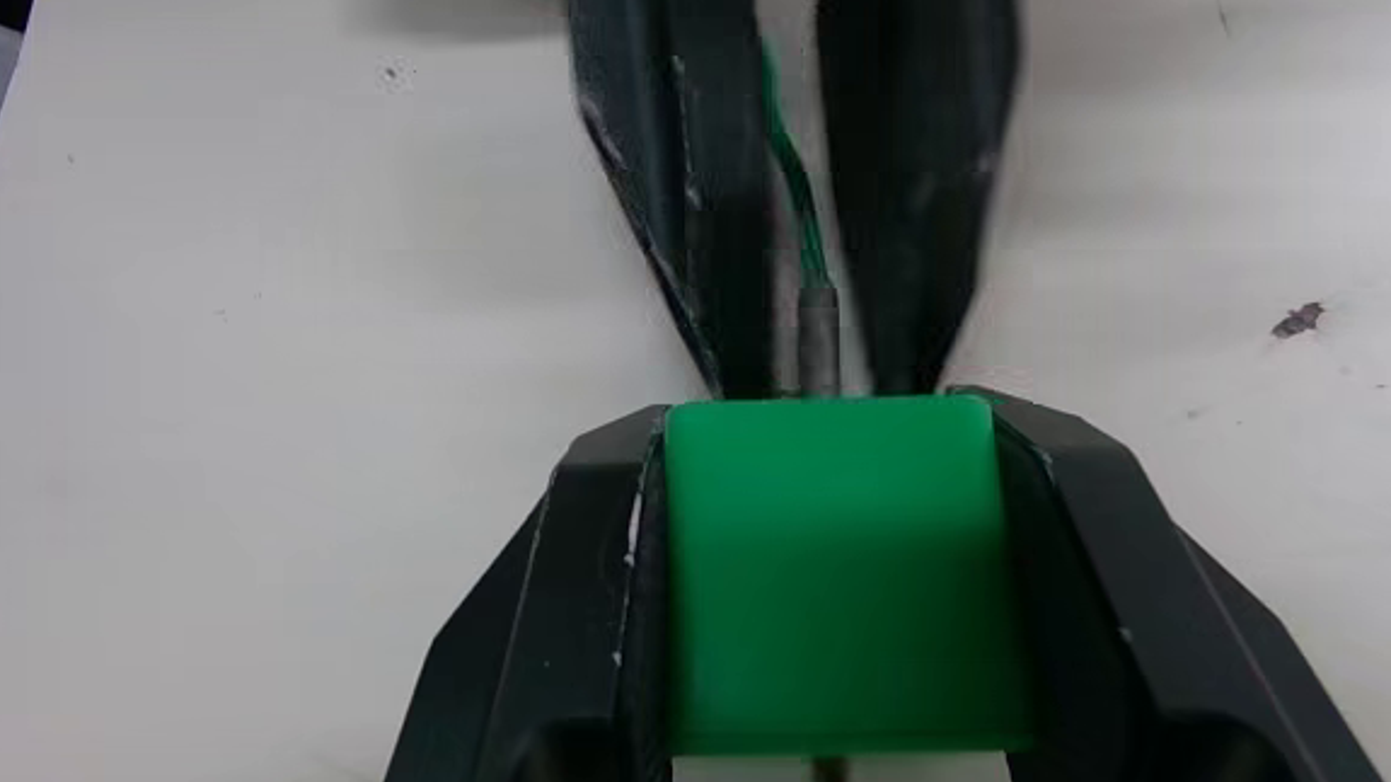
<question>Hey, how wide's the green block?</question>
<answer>2.6 centimeters</answer>
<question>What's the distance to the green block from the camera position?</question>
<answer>7.2 centimeters</answer>
